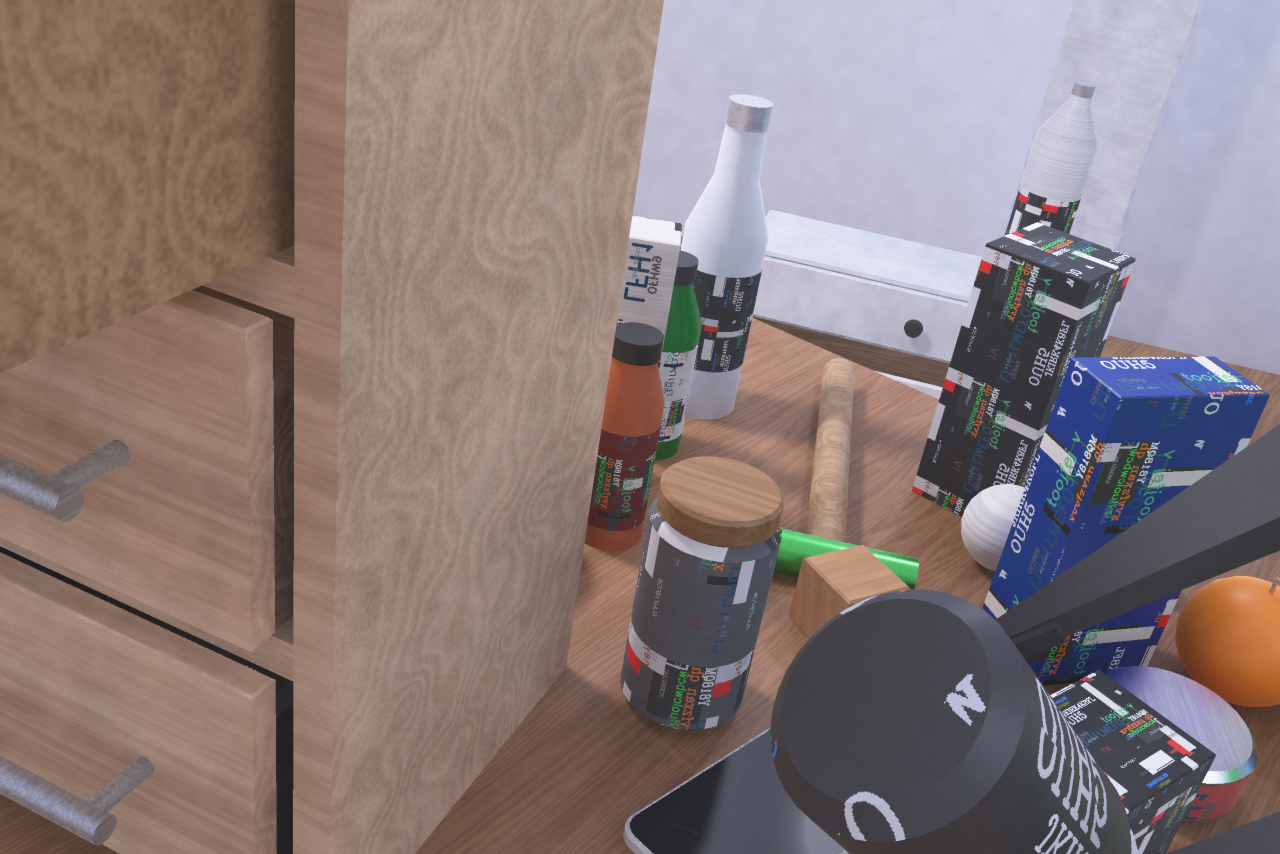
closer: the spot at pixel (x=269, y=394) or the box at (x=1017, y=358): The spot at pixel (x=269, y=394)
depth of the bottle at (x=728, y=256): 84 cm
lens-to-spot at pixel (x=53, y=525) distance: 42 cm
